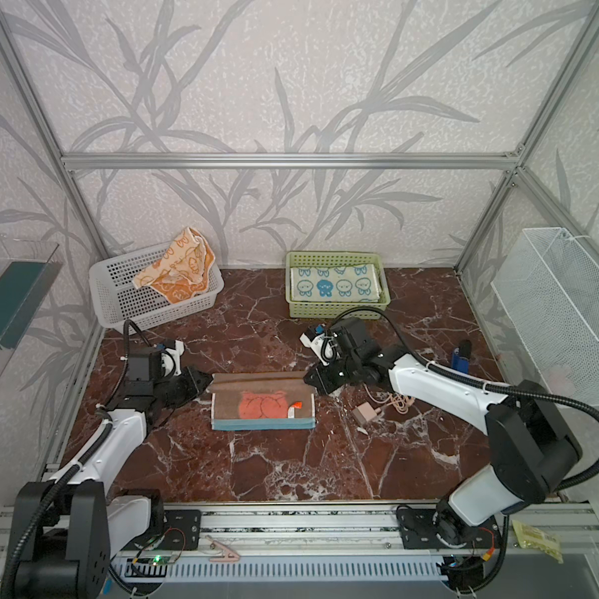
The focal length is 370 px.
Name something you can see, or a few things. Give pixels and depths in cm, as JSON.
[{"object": "white wire mesh basket", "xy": [572, 343], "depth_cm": 80.7}, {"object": "yellow paper tag", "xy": [528, 537], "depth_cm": 73.5}]
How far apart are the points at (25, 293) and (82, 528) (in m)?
0.45
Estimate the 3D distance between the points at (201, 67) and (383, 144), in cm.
48.5
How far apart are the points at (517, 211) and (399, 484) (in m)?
0.80
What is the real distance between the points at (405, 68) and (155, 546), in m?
1.15
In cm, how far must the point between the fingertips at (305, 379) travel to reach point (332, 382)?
10.8
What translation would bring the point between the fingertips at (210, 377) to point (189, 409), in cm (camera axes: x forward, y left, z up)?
5.1, 6.2, -9.2
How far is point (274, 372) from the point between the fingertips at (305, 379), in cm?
14.0
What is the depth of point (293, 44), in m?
0.79
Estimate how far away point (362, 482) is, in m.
0.82
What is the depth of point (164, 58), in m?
0.81
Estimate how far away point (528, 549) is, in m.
0.73
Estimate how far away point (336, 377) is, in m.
0.77
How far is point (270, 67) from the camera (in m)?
0.82
